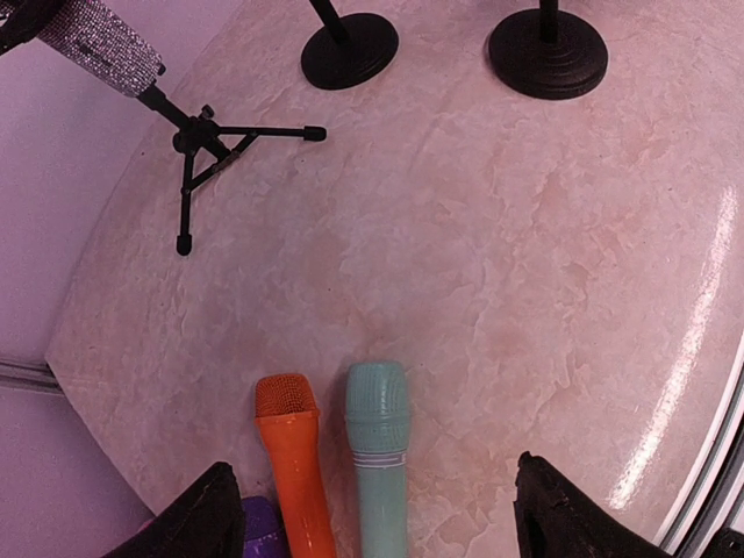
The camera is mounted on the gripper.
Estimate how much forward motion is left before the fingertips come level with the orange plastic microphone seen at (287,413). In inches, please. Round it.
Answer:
5 in
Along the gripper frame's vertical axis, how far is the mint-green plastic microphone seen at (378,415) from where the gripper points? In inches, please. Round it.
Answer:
down by 4 in
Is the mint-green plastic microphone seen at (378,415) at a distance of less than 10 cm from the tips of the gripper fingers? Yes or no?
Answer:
no
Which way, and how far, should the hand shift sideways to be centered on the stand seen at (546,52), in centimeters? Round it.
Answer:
right by 15 cm
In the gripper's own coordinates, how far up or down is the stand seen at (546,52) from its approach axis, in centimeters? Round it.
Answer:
up by 13 cm
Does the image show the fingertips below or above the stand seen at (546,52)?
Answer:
below
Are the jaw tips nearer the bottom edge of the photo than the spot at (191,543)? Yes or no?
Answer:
no
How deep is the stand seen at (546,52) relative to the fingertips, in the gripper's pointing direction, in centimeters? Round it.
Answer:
30 cm
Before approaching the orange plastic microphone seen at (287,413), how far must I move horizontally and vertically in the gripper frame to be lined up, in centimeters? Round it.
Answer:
left by 6 cm / down by 11 cm
